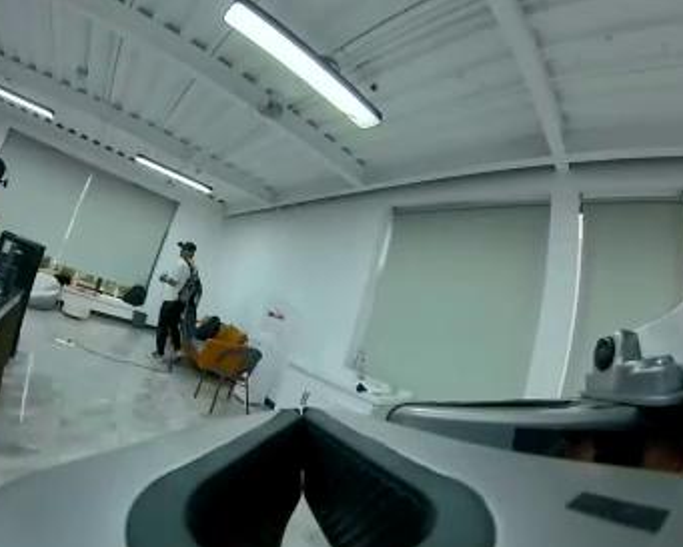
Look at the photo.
[request] Camera distance of the point at [269, 31]?
[reply] 1.35 metres
[request] Please identify which of the point at [133, 397] and the point at [235, 199] is nearest the camera.
[reply] The point at [133, 397]
[request] How far would I have to move to get from the point at [269, 31] to the point at [537, 283] in a straight line?
[reply] 2.54 metres
[request] I need to know if the point at [537, 283] is closer than 0.9 metres to the camera. True or false?
[reply] False
[request] What is the distance between the camera and the point at [131, 109]?
[reply] 2.90 metres
[request] Relative to the camera, is the point at [247, 219] nearer than the point at [489, 377]? True or false?
[reply] False
[request] Checking: how far is the point at [489, 377] from the point at [133, 397]?
[reply] 3.05 metres
